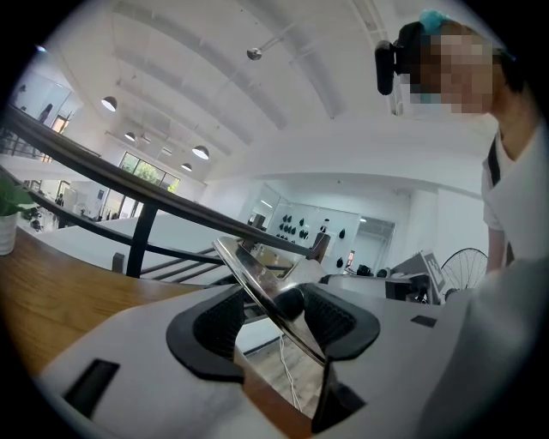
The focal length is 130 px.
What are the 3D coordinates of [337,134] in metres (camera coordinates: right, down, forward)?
(1.131, -1.592, 2.029)

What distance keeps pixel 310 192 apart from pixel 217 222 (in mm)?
4285

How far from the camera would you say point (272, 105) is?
8.800 ft

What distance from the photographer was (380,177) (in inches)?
56.57

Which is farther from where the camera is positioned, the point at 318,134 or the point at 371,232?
the point at 371,232

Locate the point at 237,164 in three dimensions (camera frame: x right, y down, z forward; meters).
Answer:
(-1.396, -1.972, 4.296)

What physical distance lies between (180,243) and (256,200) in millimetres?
2521

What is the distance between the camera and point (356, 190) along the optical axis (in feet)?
11.54

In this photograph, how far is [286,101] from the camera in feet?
7.95

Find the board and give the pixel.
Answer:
(273,402)

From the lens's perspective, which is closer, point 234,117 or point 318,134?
point 318,134

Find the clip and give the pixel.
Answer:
[258, 279]

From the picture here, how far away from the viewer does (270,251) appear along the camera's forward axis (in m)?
4.32

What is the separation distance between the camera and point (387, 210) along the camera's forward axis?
287.2cm

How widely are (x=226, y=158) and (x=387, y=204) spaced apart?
245.22 inches

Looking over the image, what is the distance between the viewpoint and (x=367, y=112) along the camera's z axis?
5.635ft

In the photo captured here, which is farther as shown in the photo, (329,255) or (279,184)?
(279,184)

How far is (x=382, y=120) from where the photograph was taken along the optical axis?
4.988ft

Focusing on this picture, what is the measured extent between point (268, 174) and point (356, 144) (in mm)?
1883
